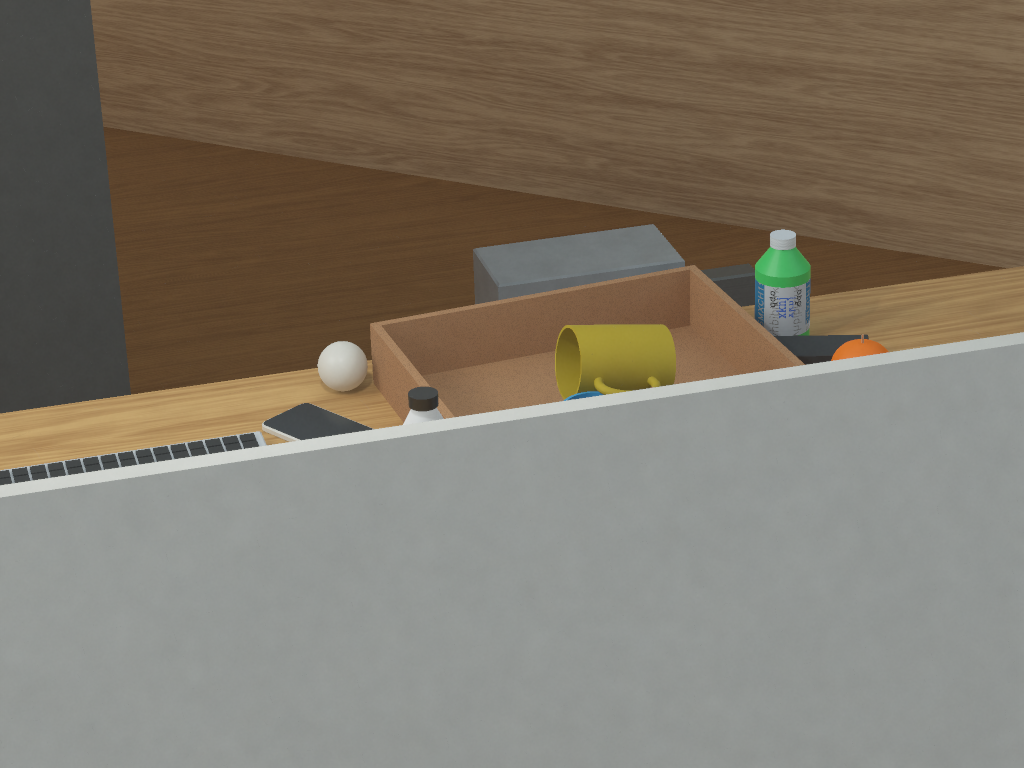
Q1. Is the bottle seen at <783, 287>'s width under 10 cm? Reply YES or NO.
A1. YES

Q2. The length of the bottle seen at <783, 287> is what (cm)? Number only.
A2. 12

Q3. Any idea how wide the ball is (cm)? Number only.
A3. 6

